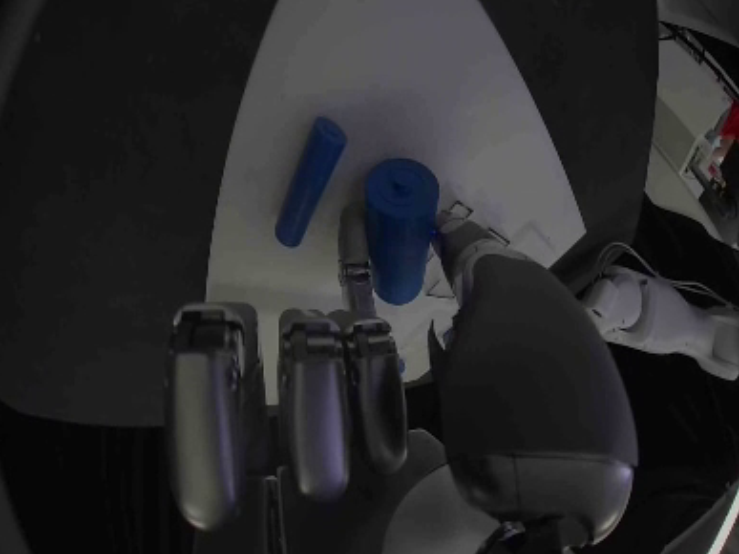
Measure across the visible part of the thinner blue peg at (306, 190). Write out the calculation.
True span ~ 5.2 cm
Edge pixels: (284, 246), (333, 123)
Apparent span = sqrt((333 - 284)**2 + (246 - 123)**2) = 132 px
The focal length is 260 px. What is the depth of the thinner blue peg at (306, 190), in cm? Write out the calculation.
Distance = focal length * true span / apparent span = 260 * 5.2 / 132 = 10.2 cm
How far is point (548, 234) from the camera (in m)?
0.263
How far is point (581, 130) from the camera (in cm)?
16.4
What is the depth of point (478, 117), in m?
0.124
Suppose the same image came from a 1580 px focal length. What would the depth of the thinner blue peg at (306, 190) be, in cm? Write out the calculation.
Distance = focal length * true span / apparent span = 1580 * 5.2 / 132 = 62.2 cm
